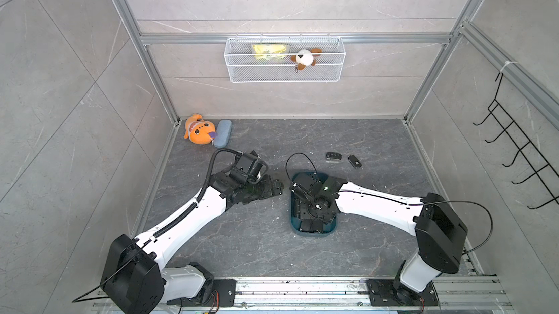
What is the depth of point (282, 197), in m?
0.961
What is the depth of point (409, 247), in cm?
84.0
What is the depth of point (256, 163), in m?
0.639
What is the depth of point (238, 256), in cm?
82.5
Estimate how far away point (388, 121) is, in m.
1.229
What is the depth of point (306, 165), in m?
1.058
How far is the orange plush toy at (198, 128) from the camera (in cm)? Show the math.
Edges: (185, 126), (212, 131)
True size ≈ 12.6 cm
Size in the image = √((212 − 185)² + (131 − 126)²) = 27 px
Focal length ≈ 250 px
Distance from the camera = focal length × true size / size in the image = 250 × 12.6 / 27 = 116.7 cm
